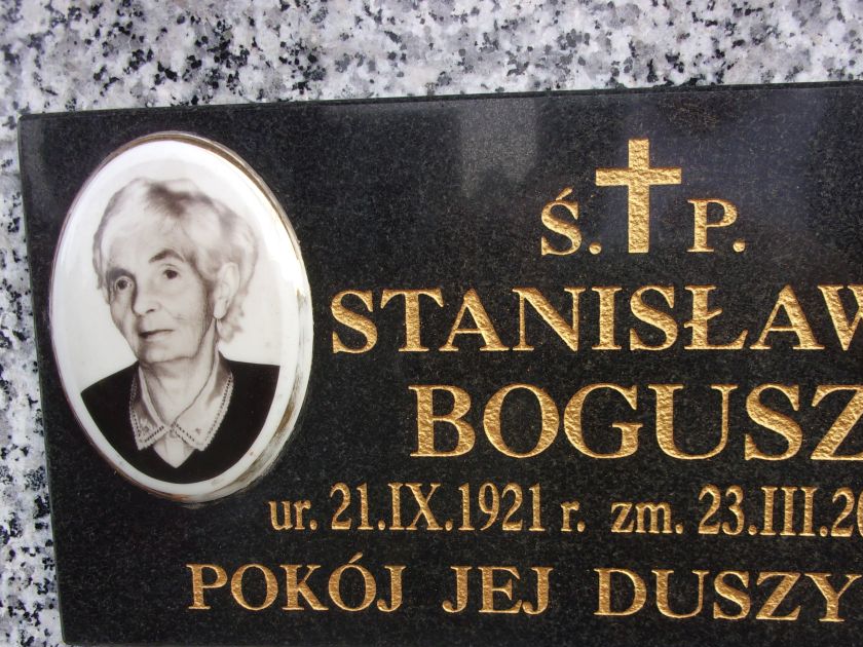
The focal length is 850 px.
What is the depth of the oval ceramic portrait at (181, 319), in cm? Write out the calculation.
Opposite edges: (181, 133), (181, 502)
Real span ≈ 14.9 cm
Span in pixels = 502 - 133 = 369 px
Depth = focal length × real span / span in pixels = 850 × 14.9 / 369 = 34.3 cm
